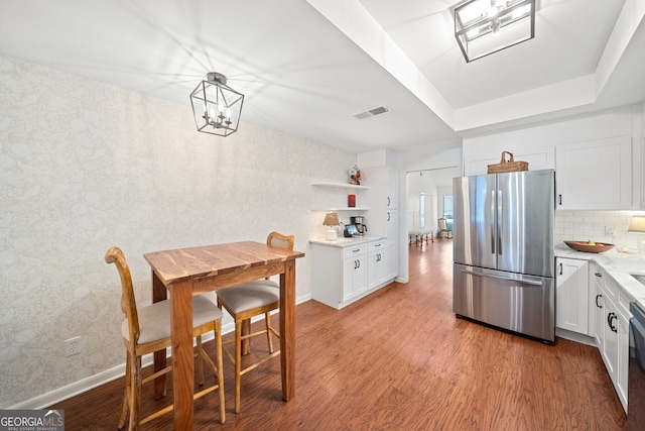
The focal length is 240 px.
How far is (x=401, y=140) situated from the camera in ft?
12.1

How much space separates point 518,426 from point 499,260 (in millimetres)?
1608

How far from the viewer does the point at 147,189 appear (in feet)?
7.06

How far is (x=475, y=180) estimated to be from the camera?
283 centimetres

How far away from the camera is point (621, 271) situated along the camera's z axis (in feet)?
6.04

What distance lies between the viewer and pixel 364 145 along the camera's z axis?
13.0 feet

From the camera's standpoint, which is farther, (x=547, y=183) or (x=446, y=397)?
(x=547, y=183)

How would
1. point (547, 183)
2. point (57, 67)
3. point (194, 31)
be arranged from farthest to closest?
1. point (547, 183)
2. point (57, 67)
3. point (194, 31)

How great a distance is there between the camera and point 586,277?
2340mm

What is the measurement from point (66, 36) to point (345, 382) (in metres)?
3.03

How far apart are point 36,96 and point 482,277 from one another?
4.35 meters

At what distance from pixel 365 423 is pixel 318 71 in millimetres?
2483

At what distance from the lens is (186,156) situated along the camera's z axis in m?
2.39

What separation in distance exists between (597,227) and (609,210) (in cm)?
27

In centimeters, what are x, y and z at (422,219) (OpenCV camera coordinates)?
(439, 18, 1046)

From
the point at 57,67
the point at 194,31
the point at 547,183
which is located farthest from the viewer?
the point at 547,183

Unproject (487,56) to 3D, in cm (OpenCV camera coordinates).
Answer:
(137, -132, 198)

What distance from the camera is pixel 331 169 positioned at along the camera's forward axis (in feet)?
13.1

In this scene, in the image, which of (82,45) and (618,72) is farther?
(618,72)

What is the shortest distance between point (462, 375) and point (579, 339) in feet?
5.08

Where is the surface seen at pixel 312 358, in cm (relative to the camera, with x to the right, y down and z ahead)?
(-9, 134, 223)

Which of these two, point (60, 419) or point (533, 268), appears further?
point (533, 268)
